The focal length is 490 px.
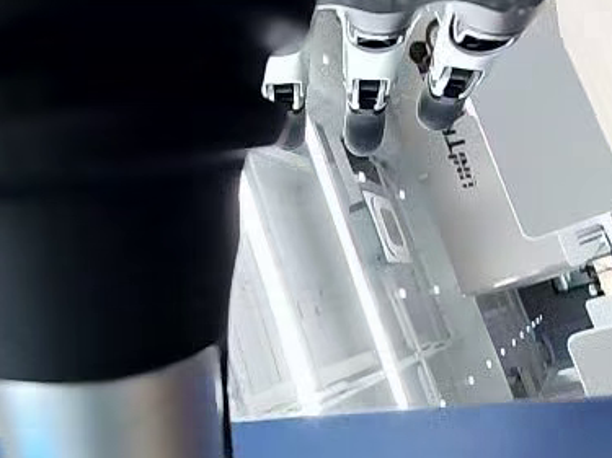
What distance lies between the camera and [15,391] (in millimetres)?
65

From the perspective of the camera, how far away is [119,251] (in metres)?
0.062

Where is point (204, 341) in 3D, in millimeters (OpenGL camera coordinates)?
(-15, -17, -73)

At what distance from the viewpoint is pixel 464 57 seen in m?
0.154

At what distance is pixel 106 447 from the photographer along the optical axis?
0.067 meters

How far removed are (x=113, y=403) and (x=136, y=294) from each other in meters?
0.017

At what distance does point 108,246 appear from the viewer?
61mm

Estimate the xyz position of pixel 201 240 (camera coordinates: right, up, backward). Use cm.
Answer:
(-1.5, -0.2, -7.0)

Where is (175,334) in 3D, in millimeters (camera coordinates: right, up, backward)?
(-19, -15, -69)

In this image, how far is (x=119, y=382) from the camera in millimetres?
66

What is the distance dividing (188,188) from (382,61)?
0.103 m

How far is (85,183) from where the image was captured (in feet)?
0.189

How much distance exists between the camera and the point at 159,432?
2.73 inches

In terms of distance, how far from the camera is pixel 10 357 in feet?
0.206

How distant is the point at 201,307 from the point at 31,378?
2.5 cm

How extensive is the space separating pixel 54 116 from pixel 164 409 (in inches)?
1.68
